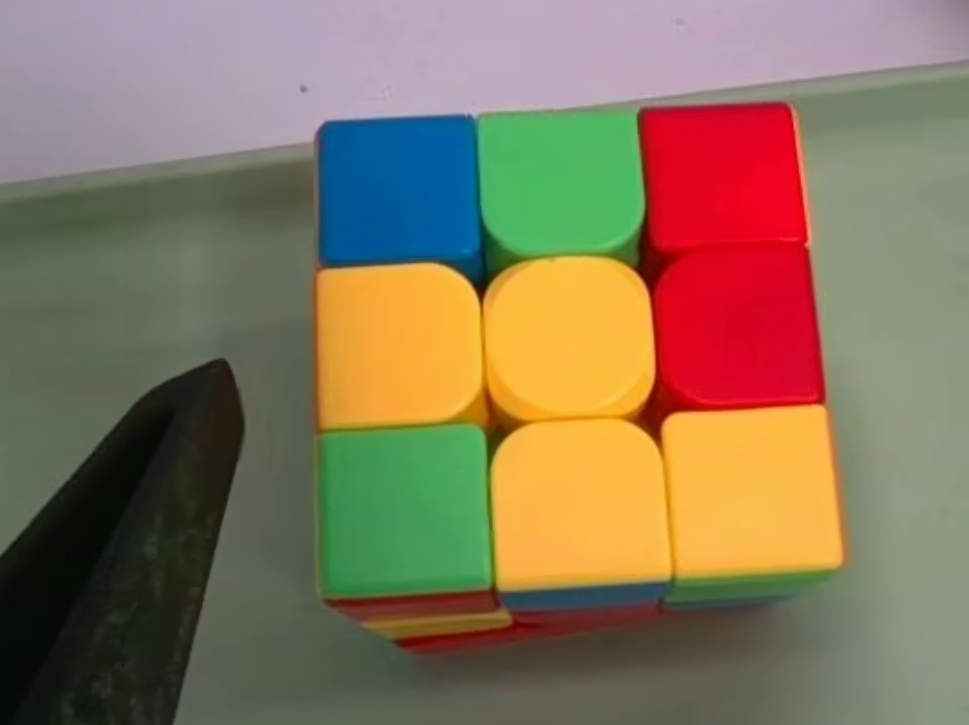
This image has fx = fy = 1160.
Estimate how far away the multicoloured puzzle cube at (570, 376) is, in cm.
12.6
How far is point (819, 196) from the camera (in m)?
0.192
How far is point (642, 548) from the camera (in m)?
0.120
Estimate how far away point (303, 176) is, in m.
0.185
